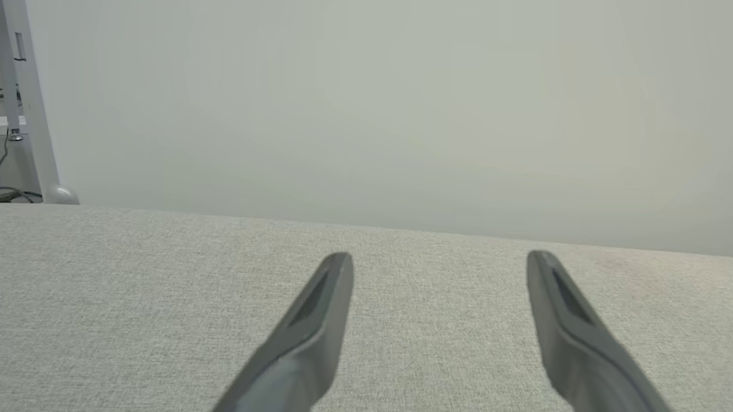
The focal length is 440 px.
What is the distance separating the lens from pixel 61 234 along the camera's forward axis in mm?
384

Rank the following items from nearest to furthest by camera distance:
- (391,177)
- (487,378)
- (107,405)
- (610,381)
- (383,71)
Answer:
1. (610,381)
2. (107,405)
3. (487,378)
4. (383,71)
5. (391,177)

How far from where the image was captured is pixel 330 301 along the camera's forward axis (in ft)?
0.295

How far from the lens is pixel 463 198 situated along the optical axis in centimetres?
68.9

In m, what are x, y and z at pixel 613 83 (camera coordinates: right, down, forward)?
(0.350, -0.176, 0.599)

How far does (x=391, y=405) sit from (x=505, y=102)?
0.490 metres

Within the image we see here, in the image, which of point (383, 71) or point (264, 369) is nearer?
point (264, 369)

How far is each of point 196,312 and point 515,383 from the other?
21.7 cm

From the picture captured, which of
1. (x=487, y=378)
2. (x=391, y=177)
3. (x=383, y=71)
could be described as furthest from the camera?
(x=391, y=177)

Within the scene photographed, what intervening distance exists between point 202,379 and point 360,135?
1.479 ft

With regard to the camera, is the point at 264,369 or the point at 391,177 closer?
the point at 264,369

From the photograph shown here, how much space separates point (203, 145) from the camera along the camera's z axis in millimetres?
667

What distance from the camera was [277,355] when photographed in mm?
78

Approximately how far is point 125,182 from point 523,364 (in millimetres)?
635

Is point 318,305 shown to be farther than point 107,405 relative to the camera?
No

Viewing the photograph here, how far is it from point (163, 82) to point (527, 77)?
1.611ft

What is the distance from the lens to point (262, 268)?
1.181 ft

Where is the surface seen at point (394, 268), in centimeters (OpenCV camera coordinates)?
(2.5, 5.5, 38.3)

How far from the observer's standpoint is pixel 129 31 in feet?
1.972

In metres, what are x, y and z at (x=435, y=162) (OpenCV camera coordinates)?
(0.104, -0.067, 0.665)

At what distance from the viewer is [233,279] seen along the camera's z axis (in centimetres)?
34.2

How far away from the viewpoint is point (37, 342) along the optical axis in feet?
0.889

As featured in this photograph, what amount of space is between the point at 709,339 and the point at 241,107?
608mm
